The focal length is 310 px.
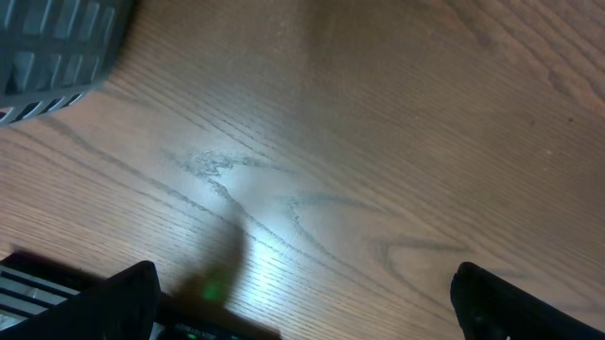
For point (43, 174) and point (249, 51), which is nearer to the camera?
point (249, 51)

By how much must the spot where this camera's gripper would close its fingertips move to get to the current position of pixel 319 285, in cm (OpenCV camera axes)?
(1.8, 9.7, 25.2)

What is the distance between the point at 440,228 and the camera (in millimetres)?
331

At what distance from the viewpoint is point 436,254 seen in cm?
34.0

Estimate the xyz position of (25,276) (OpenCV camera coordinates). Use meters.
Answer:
(-0.289, 0.110, 0.315)

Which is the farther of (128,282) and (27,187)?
(27,187)

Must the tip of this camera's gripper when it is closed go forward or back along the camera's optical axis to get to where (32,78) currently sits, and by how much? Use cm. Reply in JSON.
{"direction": "forward", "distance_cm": 8.0}

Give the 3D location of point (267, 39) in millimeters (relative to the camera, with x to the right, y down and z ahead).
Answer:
(-33, -117, 273)

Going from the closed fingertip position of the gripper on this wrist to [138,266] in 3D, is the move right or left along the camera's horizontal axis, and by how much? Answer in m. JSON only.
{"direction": "left", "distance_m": 0.047}

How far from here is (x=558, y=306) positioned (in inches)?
14.34

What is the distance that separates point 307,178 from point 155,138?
15.3cm

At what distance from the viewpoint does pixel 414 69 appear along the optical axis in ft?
0.932

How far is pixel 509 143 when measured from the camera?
1.006ft

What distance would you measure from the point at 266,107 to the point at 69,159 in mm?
201

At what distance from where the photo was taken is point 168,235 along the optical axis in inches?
12.81

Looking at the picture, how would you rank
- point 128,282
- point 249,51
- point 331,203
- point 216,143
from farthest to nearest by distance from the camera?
point 331,203 > point 216,143 > point 249,51 > point 128,282

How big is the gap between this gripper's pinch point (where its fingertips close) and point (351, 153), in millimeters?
221

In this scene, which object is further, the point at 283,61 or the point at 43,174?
the point at 43,174

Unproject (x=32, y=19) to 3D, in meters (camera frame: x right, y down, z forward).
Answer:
(-0.141, -0.078, 0.158)

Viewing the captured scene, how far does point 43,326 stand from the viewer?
0.191 feet

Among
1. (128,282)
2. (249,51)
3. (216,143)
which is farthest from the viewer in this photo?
(216,143)

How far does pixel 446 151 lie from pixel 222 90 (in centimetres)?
22.7

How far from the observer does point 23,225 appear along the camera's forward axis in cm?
31.8

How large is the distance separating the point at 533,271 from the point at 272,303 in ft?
0.993

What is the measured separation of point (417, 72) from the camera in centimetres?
28.5

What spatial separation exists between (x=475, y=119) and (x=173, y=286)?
0.365 metres

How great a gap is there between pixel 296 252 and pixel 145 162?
0.593 ft
